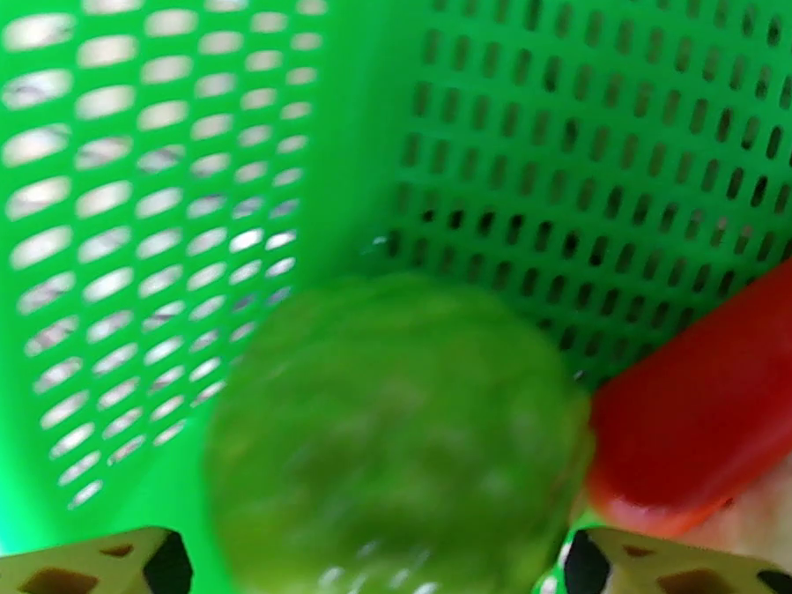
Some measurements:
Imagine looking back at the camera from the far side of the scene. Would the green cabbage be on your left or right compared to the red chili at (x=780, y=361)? Right
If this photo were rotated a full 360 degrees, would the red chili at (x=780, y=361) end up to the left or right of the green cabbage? Right
